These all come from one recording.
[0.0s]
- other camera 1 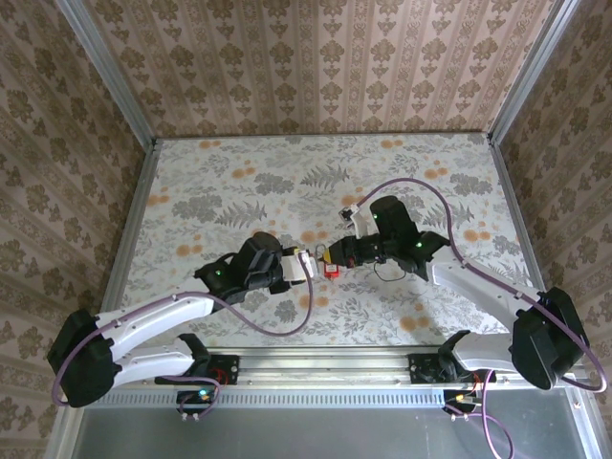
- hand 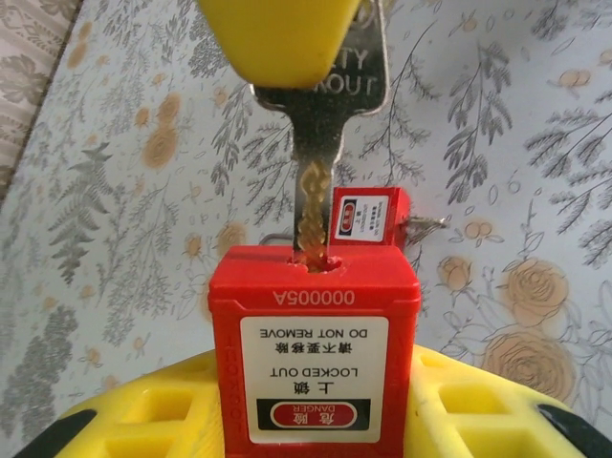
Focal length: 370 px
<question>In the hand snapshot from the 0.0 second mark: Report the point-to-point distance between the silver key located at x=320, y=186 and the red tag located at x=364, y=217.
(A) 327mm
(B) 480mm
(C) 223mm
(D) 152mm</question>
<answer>D</answer>
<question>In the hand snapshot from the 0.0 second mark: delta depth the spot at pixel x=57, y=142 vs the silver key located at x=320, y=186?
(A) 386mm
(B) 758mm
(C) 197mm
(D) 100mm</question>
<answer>A</answer>
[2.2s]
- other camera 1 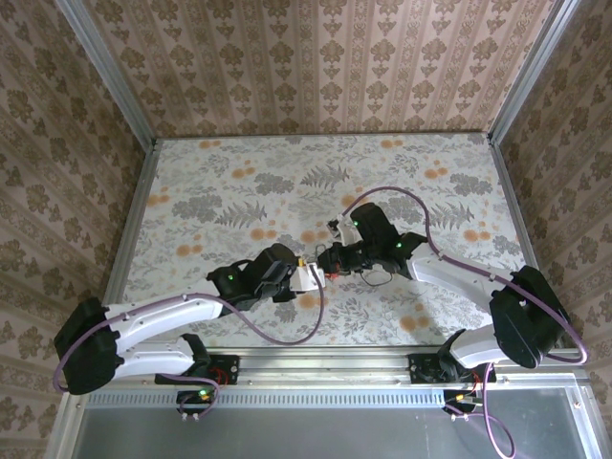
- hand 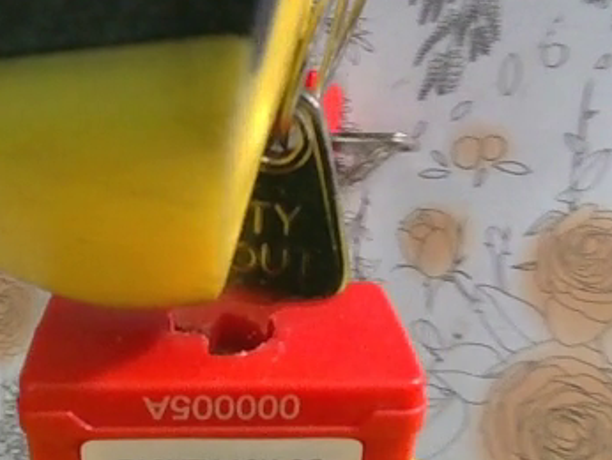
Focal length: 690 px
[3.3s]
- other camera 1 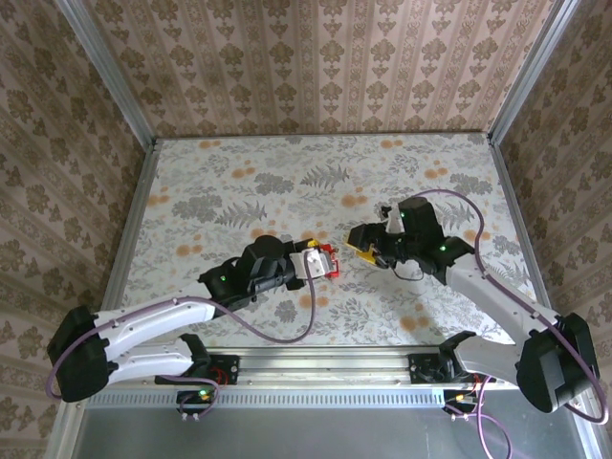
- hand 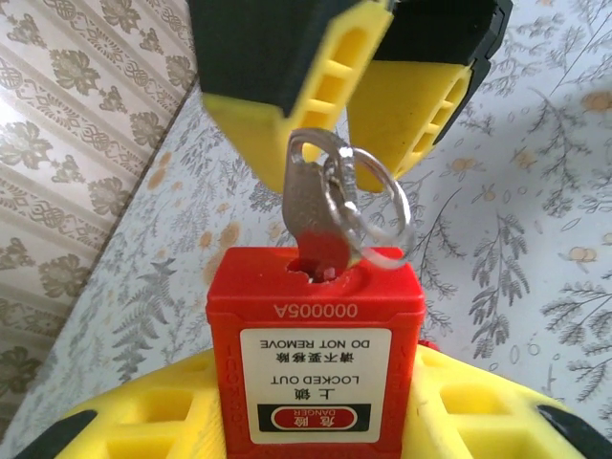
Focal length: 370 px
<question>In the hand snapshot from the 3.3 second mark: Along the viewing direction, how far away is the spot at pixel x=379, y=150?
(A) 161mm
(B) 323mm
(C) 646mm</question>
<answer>A</answer>
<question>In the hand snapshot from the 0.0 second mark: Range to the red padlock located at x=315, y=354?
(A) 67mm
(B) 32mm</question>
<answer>A</answer>
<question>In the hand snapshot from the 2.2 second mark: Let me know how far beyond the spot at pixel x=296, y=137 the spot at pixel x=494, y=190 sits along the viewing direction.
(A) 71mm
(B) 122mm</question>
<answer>B</answer>
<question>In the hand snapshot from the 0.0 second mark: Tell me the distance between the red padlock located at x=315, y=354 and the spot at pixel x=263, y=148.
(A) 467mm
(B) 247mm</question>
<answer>B</answer>
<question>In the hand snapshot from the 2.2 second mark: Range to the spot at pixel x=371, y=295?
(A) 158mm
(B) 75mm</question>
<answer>B</answer>
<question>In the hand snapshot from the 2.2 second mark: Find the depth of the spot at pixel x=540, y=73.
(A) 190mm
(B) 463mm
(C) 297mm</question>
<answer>A</answer>
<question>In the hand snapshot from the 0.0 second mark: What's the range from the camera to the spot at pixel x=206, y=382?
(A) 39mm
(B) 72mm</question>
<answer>B</answer>
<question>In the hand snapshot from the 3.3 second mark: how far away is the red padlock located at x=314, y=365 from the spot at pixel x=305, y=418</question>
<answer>14mm</answer>
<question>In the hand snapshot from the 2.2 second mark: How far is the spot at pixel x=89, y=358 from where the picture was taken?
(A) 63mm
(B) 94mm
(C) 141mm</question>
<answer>A</answer>
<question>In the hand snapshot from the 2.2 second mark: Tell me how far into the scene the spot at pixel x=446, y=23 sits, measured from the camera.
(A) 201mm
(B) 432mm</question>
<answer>A</answer>
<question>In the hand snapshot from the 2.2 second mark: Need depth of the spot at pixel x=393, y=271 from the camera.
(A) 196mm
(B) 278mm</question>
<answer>A</answer>
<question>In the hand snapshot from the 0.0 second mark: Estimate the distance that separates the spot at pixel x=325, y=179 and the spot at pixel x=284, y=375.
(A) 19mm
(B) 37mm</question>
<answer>B</answer>
